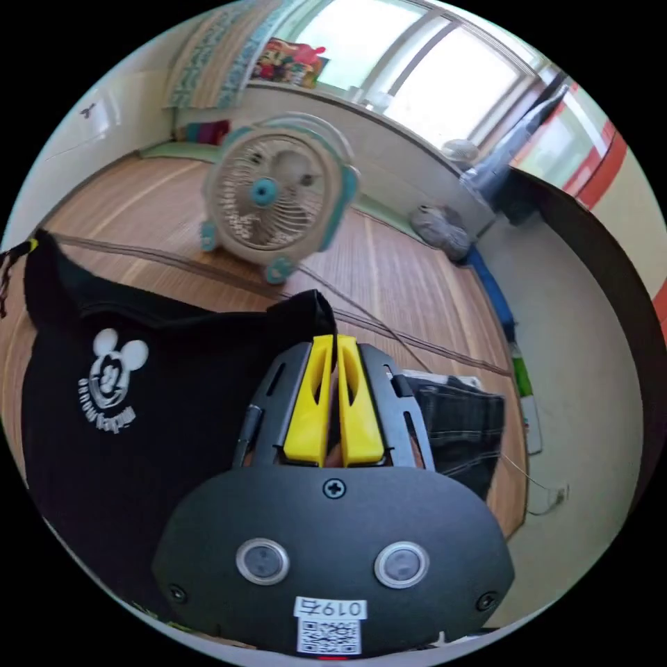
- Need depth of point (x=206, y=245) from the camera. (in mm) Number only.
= 342
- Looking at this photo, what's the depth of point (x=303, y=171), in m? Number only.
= 0.280
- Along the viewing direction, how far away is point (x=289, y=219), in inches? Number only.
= 13.2
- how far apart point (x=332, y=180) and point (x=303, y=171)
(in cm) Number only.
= 6.1
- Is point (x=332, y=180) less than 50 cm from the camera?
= yes
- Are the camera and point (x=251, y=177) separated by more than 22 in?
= no
